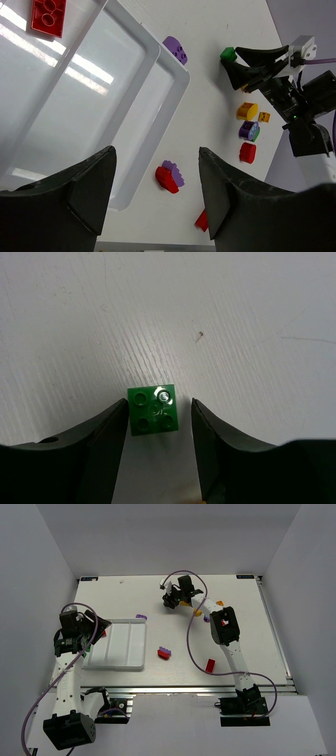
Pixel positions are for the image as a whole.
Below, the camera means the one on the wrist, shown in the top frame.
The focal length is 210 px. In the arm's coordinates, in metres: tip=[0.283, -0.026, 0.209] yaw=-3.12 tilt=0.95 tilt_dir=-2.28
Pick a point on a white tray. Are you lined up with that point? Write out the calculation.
White tray: at (158, 52)
Spot straight below the gripper: (67, 116)
Offset right in the picture ≈ 0.134 m
Offset up in the picture ≈ 0.092 m
Picture right, in the arm's axes = (cos(yaw), sin(yaw)) = (cos(-3.12), sin(-3.12)) = (-1.000, -0.022)
Picture up, in the arm's axes = (-sin(yaw), cos(yaw)) = (0.022, -1.000)
Move = offset right × picture right + offset up × picture up = 0.134 × (-1.000, -0.022) + 0.092 × (0.022, -1.000) = (-0.132, -0.095) m
Goal = tip + move = (0.283, -0.026) + (-0.132, -0.095) = (0.151, -0.121) m
Length of the move = √((-0.132)² + (-0.095)²) = 0.163 m
Lined up (within 0.02 m)? 0.163 ≥ 0.02, so no
